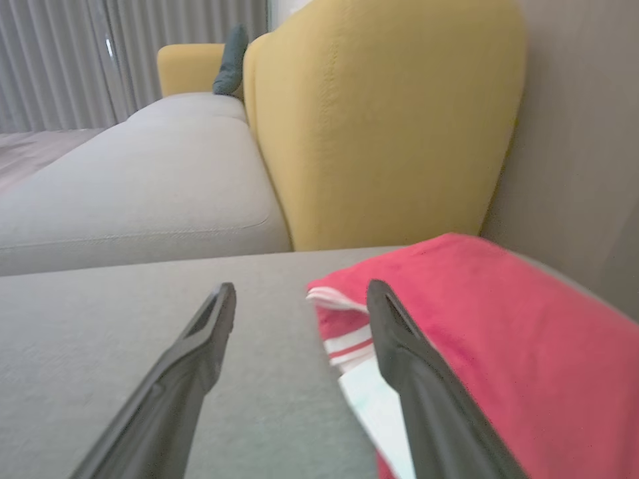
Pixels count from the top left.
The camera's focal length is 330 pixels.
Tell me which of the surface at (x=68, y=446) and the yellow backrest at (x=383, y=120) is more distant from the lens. Of the surface at (x=68, y=446) and the yellow backrest at (x=383, y=120), the one farther from the camera is the yellow backrest at (x=383, y=120).
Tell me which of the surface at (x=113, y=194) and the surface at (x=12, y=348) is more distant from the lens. Of the surface at (x=113, y=194) and the surface at (x=12, y=348), the one farther from the camera is the surface at (x=113, y=194).
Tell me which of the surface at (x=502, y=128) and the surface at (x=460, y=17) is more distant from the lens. Of the surface at (x=502, y=128) and the surface at (x=460, y=17), the one farther from the camera is the surface at (x=502, y=128).
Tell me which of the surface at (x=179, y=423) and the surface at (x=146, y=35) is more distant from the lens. Of the surface at (x=179, y=423) and the surface at (x=146, y=35), the one farther from the camera is the surface at (x=146, y=35).
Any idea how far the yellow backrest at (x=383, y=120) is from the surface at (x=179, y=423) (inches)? The surface at (x=179, y=423) lies at a distance from the yellow backrest at (x=383, y=120) of about 16.9 in.
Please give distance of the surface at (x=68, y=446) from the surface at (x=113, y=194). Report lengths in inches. The straight-line distance between the surface at (x=68, y=446) and the surface at (x=113, y=194) is 19.4 in.
